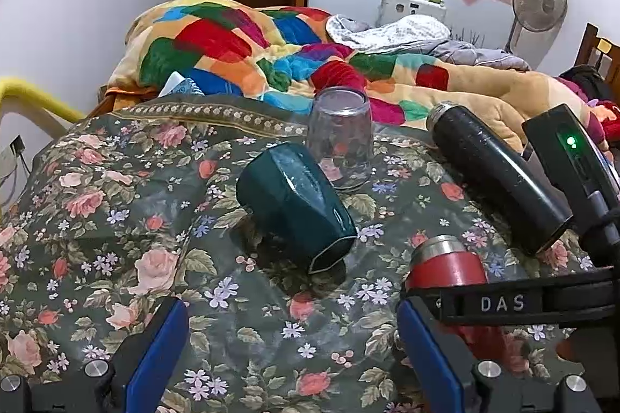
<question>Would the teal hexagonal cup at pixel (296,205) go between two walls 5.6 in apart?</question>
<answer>yes</answer>
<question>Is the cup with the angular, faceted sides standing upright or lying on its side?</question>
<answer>Lying on its side</answer>
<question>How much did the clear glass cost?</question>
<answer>The photo can't show that.</answer>
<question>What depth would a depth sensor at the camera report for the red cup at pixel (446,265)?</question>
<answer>7.8 in</answer>
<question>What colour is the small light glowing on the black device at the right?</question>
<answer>The small light is green.</answer>
